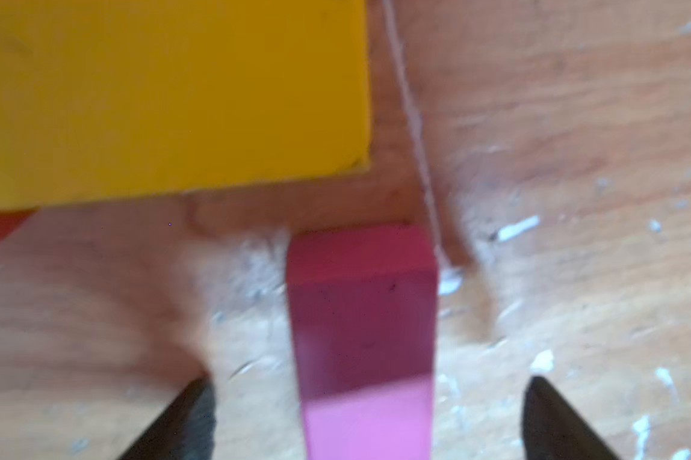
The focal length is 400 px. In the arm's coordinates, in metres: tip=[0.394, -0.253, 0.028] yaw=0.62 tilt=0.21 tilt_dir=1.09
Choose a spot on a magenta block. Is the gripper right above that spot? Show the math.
Magenta block: at (362, 359)
Where the gripper would land: (367, 398)
Offset right in the picture ≈ -0.002 m
Offset up in the picture ≈ 0.023 m
Picture right, in the arm's axes = (cos(yaw), sin(yaw)) = (cos(0.62), sin(0.62)) = (0.814, 0.581)
Picture up, in the arm's axes = (-sin(yaw), cos(yaw)) = (-0.581, 0.814)
Move = offset right · picture right + offset up · picture up = -0.002 · (0.814, 0.581) + 0.023 · (-0.581, 0.814) = (-0.015, 0.018) m
New position = tip + move = (0.394, -0.253) + (-0.015, 0.018) = (0.379, -0.235) m
Distance to move = √((-0.015)² + 0.018²) = 0.023 m
Lined up (within 0.02 m)? 0.023 ≥ 0.02, so no
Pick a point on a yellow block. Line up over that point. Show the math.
Yellow block: at (159, 89)
Where the gripper would land: (367, 398)
Offset right in the picture ≈ -0.031 m
Offset up in the picture ≈ 0.071 m
Picture right, in the arm's axes = (cos(yaw), sin(yaw)) = (cos(0.62), sin(0.62)) = (0.814, 0.581)
Picture up, in the arm's axes = (-sin(yaw), cos(yaw)) = (-0.581, 0.814)
Move = offset right · picture right + offset up · picture up = -0.031 · (0.814, 0.581) + 0.071 · (-0.581, 0.814) = (-0.066, 0.040) m
New position = tip + move = (0.394, -0.253) + (-0.066, 0.040) = (0.328, -0.213) m
Distance to move = √((-0.066)² + 0.040²) = 0.077 m
Lined up before the move (within 0.02 m)? 0.077 ≥ 0.02, so no
